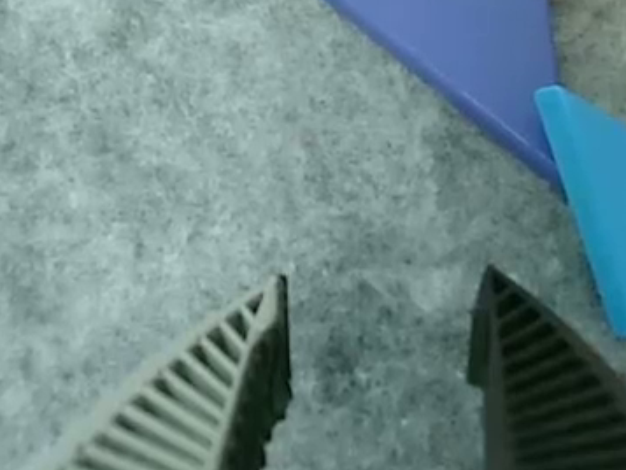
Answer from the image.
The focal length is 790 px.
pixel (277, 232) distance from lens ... 15.0 cm
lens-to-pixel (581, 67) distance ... 15.2 cm
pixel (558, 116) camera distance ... 13.7 cm
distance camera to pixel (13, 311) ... 15.2 cm
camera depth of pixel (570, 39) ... 15.4 cm
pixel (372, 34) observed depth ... 15.1 cm
